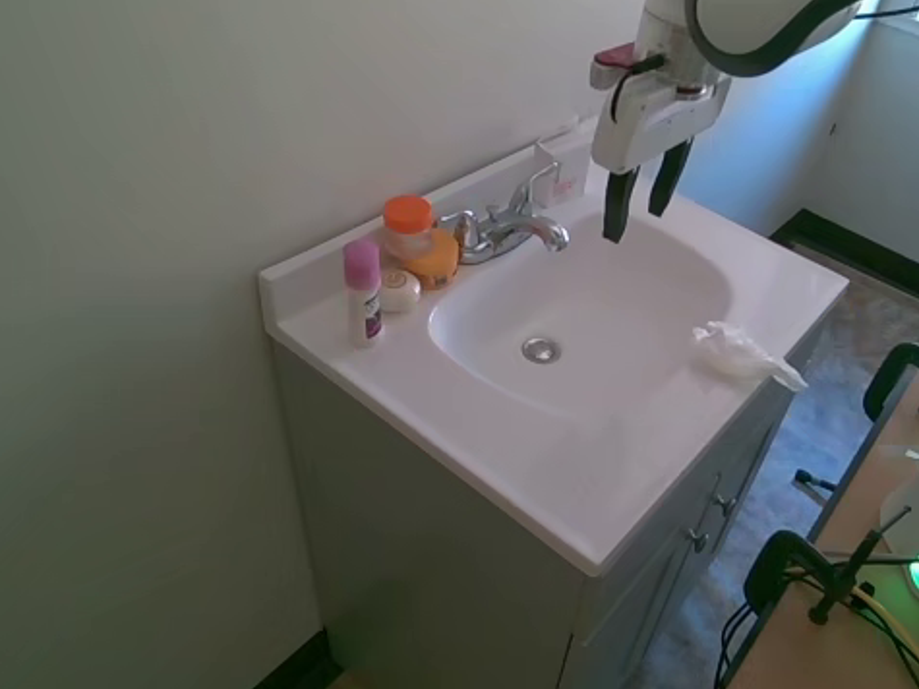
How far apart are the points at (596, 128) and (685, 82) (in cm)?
9.1
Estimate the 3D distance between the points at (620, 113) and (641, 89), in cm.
2.7
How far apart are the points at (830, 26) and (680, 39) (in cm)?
13.1
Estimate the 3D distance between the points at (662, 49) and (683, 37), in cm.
2.2
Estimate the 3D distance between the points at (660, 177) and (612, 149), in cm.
16.0
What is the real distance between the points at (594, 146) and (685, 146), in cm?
15.3
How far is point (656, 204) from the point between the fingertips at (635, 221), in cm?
4.0
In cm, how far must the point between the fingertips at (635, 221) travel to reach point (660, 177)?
5.7
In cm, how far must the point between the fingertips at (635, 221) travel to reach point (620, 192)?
8.1
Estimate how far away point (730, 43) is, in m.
0.55
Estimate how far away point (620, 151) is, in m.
0.68
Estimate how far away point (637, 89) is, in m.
0.66
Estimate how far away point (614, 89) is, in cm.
64.9
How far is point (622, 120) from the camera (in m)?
0.66
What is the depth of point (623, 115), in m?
0.66
